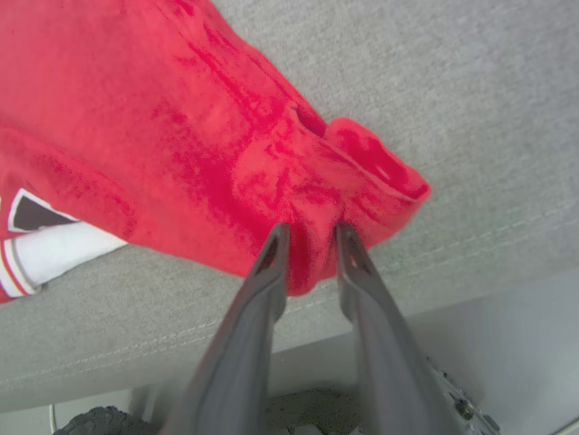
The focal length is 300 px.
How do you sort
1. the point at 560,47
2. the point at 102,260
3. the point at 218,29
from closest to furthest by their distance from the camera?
the point at 560,47 < the point at 218,29 < the point at 102,260

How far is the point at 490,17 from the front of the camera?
10.4 cm

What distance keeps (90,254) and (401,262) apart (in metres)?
0.151

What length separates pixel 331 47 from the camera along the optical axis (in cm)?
12.1

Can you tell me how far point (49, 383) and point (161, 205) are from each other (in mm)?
149

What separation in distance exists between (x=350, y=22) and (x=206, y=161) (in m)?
0.083

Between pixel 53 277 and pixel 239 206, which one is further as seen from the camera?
pixel 53 277

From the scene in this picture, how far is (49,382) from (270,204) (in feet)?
0.610

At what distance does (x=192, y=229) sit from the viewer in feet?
0.439

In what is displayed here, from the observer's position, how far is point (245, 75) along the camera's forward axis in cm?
12.2

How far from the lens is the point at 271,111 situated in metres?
0.121

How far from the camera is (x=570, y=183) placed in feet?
0.333

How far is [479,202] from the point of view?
0.352 feet

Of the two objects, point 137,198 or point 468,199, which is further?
point 137,198

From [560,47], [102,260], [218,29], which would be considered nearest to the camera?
[560,47]

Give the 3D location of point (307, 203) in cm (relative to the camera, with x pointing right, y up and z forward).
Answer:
(0.7, 0.6, 11.4)

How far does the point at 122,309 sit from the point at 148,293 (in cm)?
1.9

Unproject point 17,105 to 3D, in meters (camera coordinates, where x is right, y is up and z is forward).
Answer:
(-0.136, 0.056, 0.149)

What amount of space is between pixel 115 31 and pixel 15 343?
18.7 cm

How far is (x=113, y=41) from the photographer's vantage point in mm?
134

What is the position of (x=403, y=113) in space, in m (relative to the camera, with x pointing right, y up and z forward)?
(0.046, 0.042, 0.115)

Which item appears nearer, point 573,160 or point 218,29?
point 573,160

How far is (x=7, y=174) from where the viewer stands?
0.148 metres
